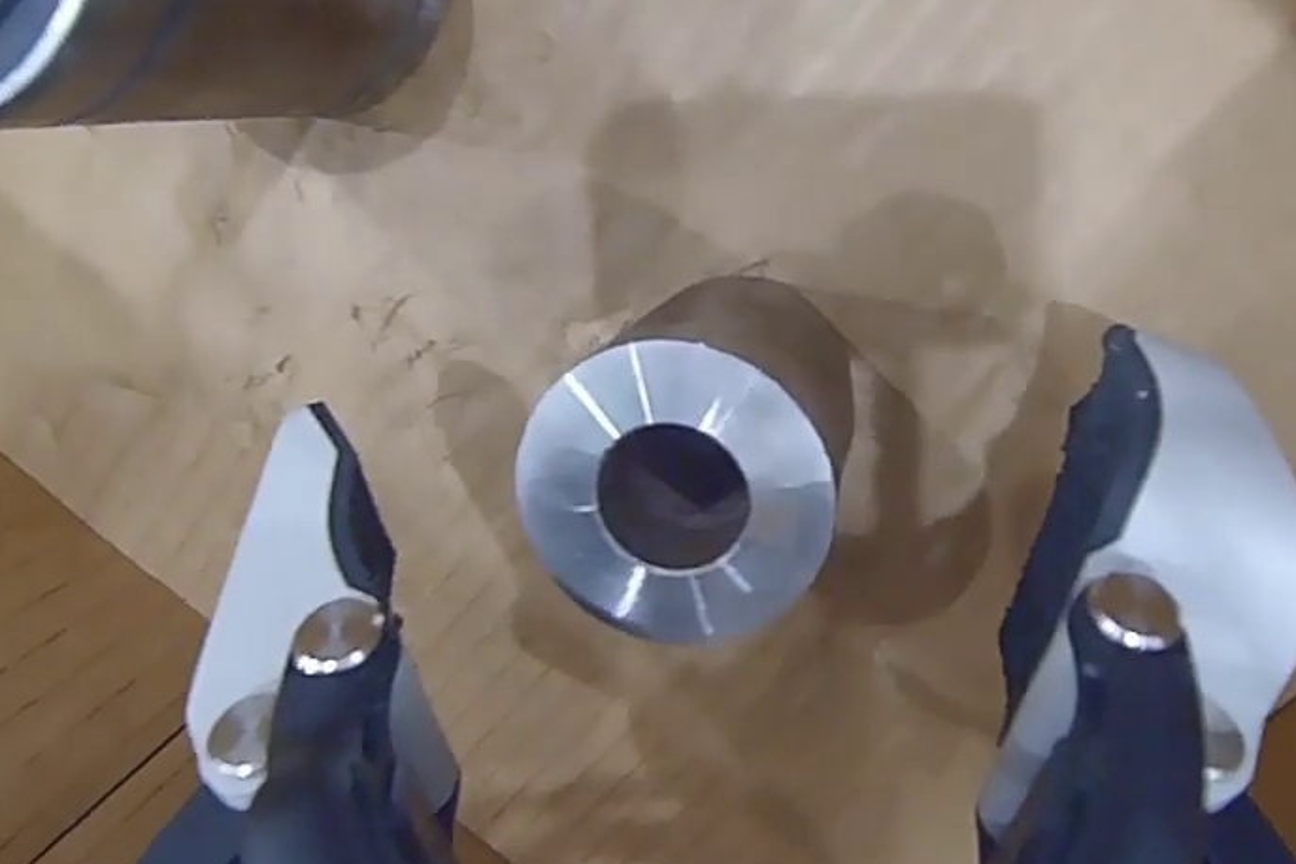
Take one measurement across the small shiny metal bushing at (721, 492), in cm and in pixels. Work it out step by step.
True size ≈ 3.5 cm
Edge pixels: (614, 341), (798, 599)
Size in pixels = sqrt((798 - 614)^2 + (599 - 341)^2) = 317 px
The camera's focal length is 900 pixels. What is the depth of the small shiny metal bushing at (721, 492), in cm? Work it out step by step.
Distance from the camera = focal length * true size / size in pixels = 900 * 3.5 / 317 = 9.9 cm
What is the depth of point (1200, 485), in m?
0.08
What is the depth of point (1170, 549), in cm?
8.2
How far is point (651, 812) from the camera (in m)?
0.18
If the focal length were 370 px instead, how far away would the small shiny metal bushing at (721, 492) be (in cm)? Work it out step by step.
Distance from the camera = focal length * true size / size in pixels = 370 * 3.5 / 317 = 4.1 cm
